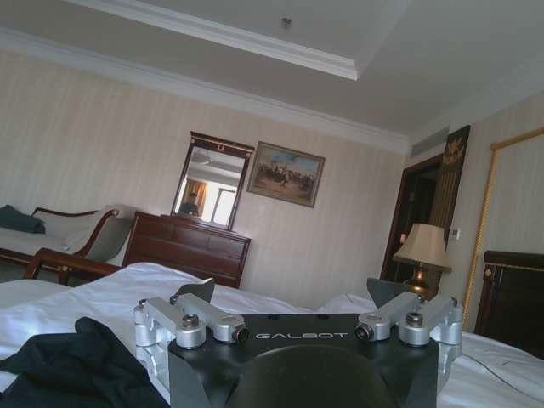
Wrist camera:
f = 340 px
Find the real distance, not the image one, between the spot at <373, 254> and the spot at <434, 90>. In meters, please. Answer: They're about 1.77 meters apart.
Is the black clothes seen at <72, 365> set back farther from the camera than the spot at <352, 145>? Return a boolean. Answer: False
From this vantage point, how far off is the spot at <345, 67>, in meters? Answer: I'd estimate 2.86 meters.
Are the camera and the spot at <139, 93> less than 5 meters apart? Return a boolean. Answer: True
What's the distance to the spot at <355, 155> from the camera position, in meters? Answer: Estimated at 3.77 meters.
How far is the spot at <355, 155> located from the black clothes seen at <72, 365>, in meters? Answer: That's roughly 3.58 meters.
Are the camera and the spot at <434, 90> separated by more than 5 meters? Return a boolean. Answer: False
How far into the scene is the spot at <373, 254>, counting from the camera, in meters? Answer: I'd say 3.70 meters.
